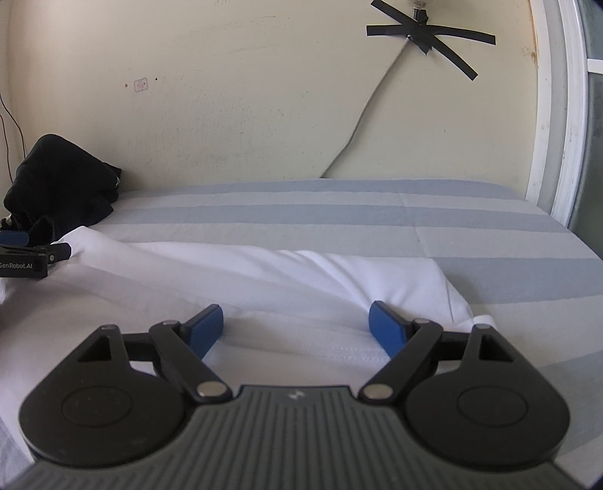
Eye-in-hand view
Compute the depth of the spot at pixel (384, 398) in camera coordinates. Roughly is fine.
0.05 m.
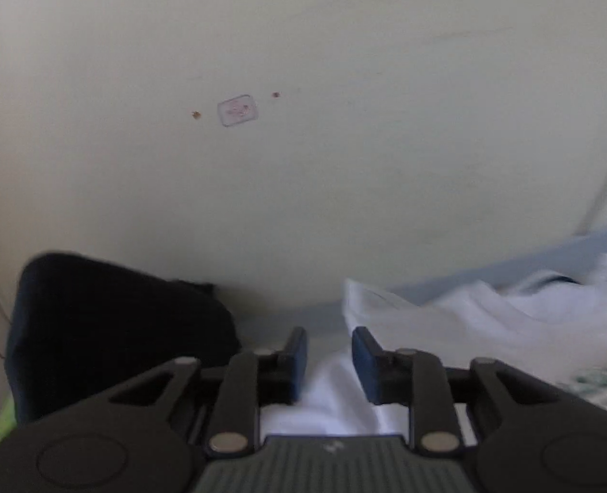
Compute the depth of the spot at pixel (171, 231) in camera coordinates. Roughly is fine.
0.37 m.
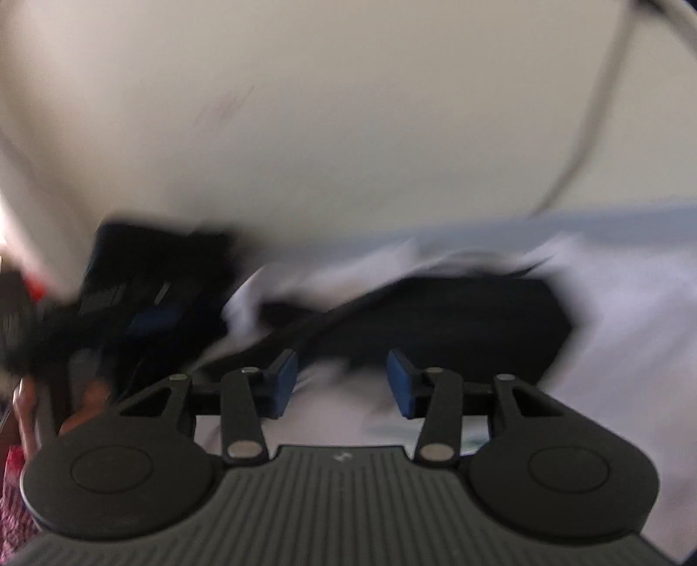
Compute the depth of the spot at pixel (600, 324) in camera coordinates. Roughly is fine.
0.23 m.
